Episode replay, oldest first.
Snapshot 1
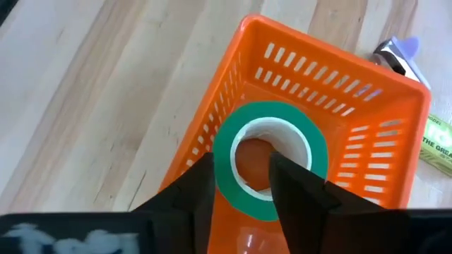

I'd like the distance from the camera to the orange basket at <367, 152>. 14.7 centimetres.
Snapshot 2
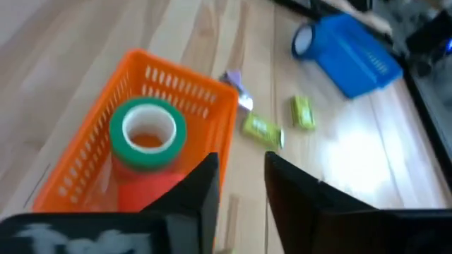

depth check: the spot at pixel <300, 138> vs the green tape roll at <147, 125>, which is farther The spot at pixel <300, 138>.
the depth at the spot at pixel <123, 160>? 17.3 centimetres.
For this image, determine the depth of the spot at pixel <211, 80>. 22.8 centimetres.
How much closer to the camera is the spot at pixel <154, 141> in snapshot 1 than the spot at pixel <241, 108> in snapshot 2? 12.6 centimetres.
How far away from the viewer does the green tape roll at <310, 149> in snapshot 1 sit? 11.7 centimetres.
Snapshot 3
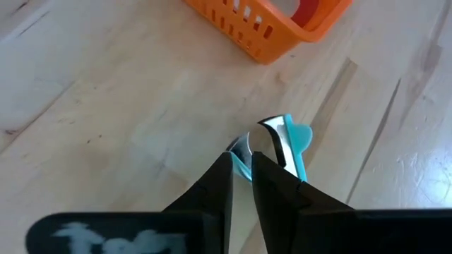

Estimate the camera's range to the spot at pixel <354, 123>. 15.6 centimetres.
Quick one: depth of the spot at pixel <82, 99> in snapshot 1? 17.0 centimetres.
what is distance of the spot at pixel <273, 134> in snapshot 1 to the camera 14.4 centimetres.
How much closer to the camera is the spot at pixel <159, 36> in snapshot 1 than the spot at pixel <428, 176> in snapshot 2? 20.4 centimetres.
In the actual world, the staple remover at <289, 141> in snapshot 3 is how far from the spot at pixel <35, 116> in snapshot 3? 13.6 centimetres.
